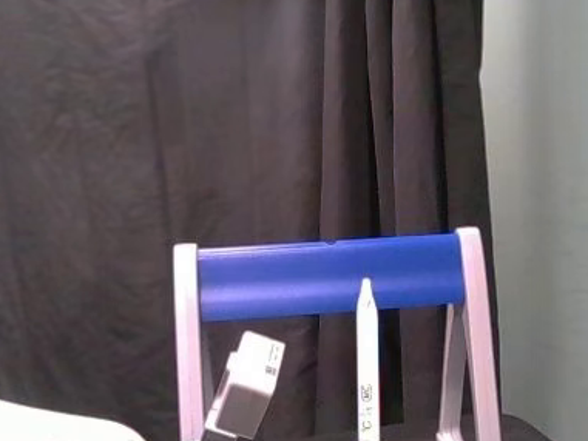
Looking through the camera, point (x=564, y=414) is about 1.16m away.
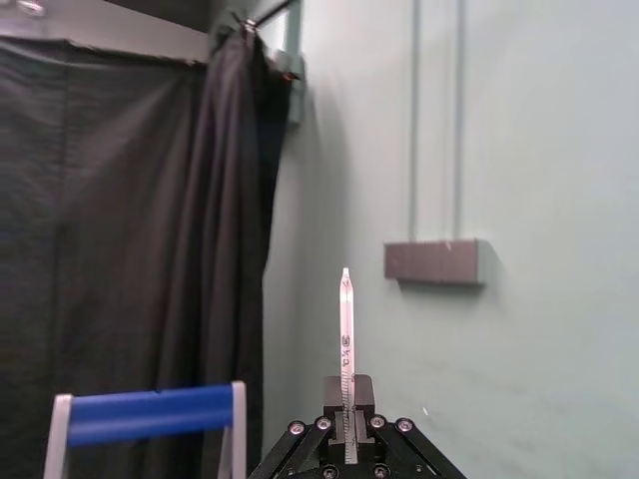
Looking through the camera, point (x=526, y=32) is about 0.71m away.
